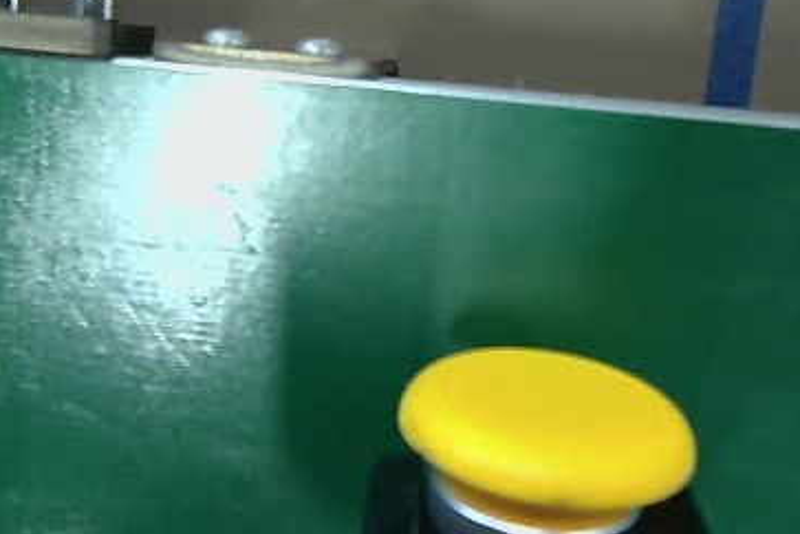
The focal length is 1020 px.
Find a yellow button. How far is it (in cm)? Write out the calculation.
Position in the image: (545, 438)
Edges: (400, 418), (694, 460)
Apparent size = √((694 − 400)² + (460 − 418)²) = 297 px
Physical size ≈ 4.1 cm
Depth = focal length × physical size ÷ apparent size = 1020 × 4.1 ÷ 297 = 14.1 cm
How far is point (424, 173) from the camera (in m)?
0.159
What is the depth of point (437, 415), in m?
0.140
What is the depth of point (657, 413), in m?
0.143
